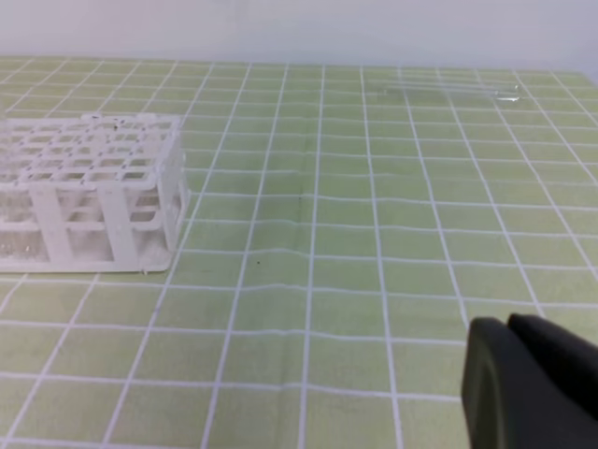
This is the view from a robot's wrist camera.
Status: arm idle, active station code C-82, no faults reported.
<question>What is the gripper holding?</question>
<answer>Nothing</answer>
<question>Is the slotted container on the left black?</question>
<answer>No, the slotted container on the left is white.</answer>
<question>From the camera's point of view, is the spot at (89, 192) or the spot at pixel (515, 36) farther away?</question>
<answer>the spot at pixel (515, 36)</answer>
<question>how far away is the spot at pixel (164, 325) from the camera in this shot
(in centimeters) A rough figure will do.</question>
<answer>33 cm</answer>
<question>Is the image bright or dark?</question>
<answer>Bright</answer>
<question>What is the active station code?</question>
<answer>The active station code is C-82.</answer>
